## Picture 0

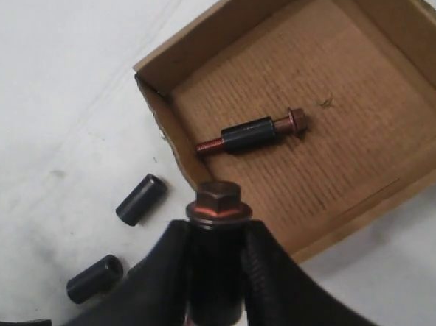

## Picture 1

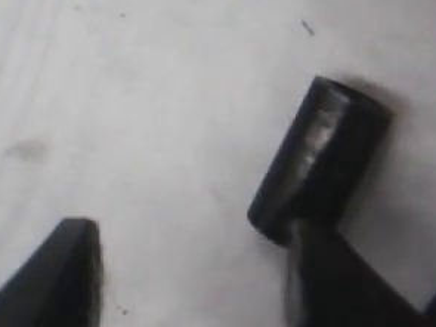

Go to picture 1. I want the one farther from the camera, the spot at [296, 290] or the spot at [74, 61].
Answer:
spot at [74, 61]
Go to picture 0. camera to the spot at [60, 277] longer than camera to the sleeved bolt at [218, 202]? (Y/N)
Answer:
Y
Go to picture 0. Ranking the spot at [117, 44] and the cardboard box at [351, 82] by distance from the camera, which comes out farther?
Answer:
spot at [117, 44]
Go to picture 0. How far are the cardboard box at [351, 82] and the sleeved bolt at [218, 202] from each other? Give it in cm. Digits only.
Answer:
17.3
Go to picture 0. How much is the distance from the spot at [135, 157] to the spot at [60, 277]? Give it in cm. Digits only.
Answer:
10.2
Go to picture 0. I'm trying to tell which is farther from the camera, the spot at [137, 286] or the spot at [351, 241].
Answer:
spot at [351, 241]
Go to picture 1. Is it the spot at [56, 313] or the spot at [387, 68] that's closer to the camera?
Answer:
spot at [56, 313]
